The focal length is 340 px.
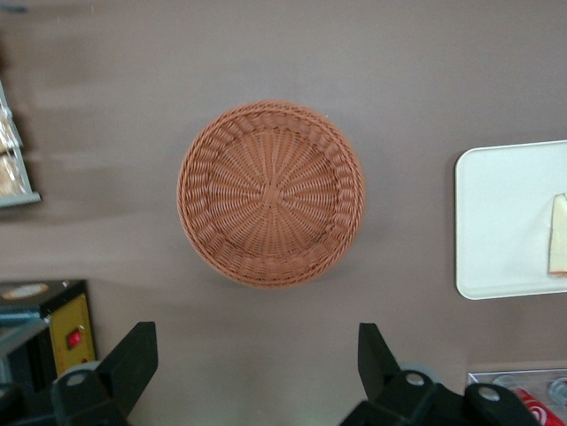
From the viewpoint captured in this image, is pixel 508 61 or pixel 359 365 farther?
pixel 508 61

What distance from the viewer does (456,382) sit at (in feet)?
2.116

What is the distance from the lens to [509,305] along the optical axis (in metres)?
0.620

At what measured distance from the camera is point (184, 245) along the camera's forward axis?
0.607 metres

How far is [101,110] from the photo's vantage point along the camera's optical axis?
1.872 ft

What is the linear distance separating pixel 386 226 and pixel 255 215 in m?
0.228

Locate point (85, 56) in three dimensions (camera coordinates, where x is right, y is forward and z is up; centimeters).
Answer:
(-32.7, 55.7, 26.3)

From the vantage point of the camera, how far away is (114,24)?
0.549m

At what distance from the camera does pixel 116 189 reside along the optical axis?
1.942ft

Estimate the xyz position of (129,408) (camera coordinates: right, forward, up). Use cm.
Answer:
(-5.5, 12.1, -6.8)

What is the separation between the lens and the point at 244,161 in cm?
56.9

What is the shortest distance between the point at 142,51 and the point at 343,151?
1.195 feet

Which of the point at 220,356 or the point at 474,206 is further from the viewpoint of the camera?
the point at 220,356

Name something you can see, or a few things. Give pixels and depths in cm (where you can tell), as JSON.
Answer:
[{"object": "sandwich", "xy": [559, 235]}, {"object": "tray", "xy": [496, 222], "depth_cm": 59.4}, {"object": "basket", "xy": [270, 193], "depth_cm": 57.7}]

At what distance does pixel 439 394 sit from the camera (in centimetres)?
10.2

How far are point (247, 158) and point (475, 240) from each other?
0.420 meters

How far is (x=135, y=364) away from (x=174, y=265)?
0.508 m

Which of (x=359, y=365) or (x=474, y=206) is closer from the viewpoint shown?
(x=359, y=365)
